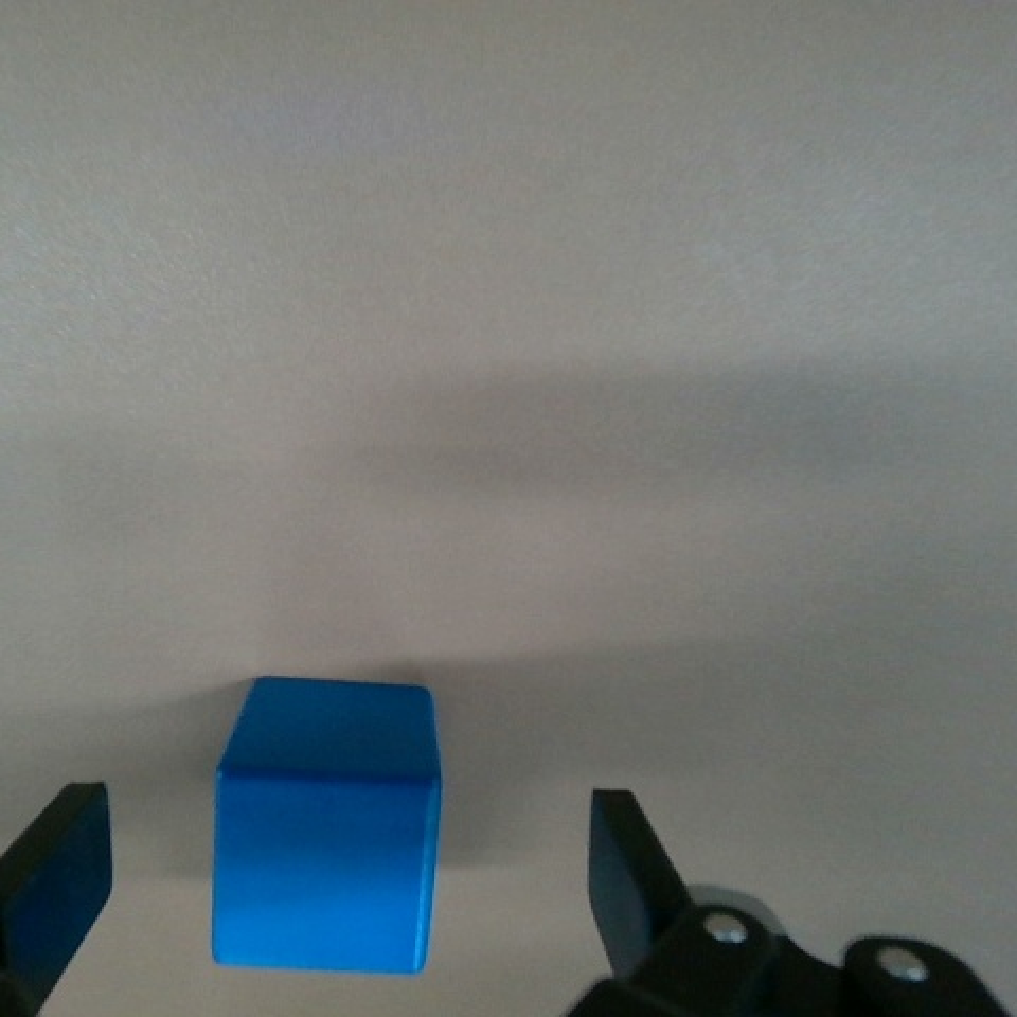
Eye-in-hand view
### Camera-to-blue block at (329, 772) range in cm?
About 17.6 cm

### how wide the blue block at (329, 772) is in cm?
About 4.7 cm

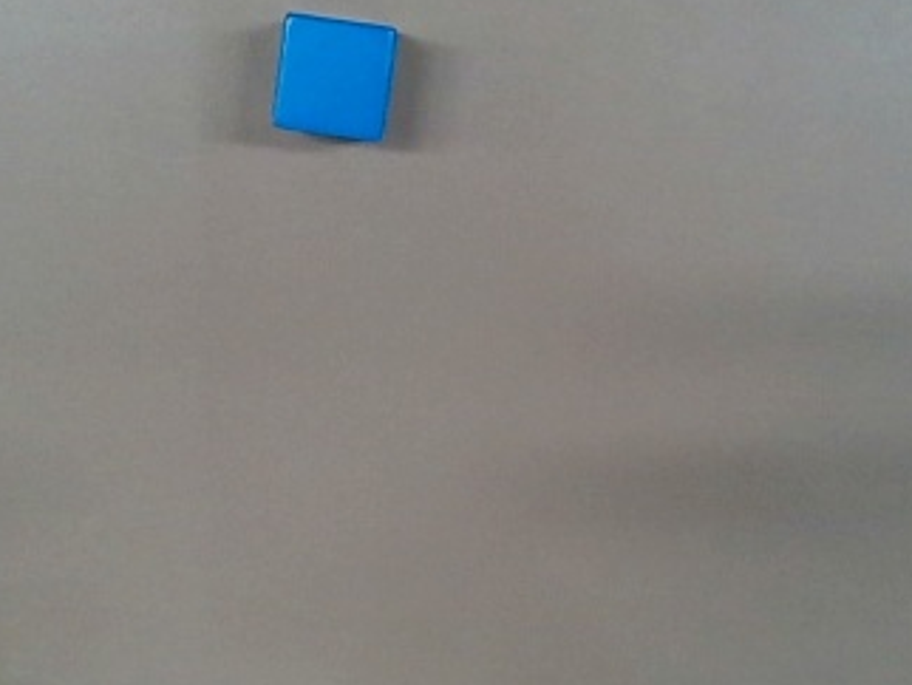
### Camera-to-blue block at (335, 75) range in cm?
About 47.8 cm

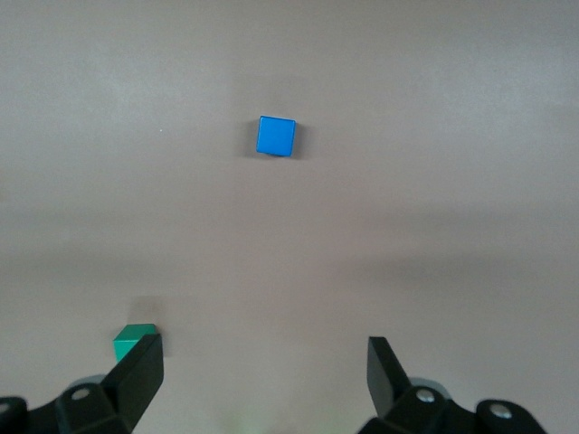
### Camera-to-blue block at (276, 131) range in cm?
About 48.6 cm

